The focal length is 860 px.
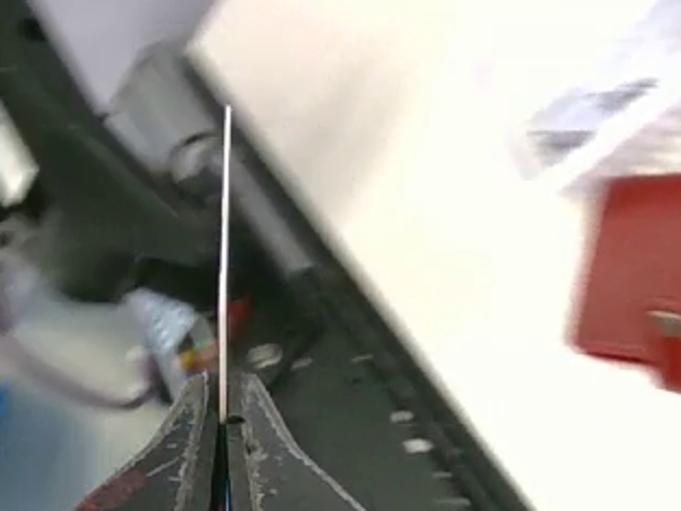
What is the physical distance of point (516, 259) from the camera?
0.40 metres

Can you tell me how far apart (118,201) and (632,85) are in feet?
0.83

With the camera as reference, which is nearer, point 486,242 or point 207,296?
point 486,242

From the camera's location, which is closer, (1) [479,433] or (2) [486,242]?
(1) [479,433]

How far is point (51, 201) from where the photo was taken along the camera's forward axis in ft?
0.80

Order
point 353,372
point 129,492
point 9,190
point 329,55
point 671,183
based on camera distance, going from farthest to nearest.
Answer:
point 329,55
point 353,372
point 671,183
point 9,190
point 129,492

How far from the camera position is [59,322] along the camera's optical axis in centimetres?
71.6

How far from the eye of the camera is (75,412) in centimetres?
64.9

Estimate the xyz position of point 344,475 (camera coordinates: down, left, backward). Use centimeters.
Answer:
(11.1, -0.2, -42.9)

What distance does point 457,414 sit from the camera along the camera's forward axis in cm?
40.0

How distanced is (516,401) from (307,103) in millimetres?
266

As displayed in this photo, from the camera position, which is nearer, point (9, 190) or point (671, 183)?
point (9, 190)

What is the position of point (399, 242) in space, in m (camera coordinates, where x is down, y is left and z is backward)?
(-0.007, -0.030, -0.459)

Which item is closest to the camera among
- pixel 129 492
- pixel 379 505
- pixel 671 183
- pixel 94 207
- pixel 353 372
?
pixel 129 492

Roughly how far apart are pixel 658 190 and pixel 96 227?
223mm

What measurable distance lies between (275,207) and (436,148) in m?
0.12

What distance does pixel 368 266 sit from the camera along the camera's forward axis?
472mm

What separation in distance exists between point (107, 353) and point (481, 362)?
0.34 meters

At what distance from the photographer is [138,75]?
769 millimetres

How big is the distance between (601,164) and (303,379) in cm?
19.3

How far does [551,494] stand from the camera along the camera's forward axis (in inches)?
13.83

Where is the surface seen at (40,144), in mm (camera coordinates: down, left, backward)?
(-30, 81, -224)

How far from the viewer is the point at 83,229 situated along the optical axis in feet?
0.77
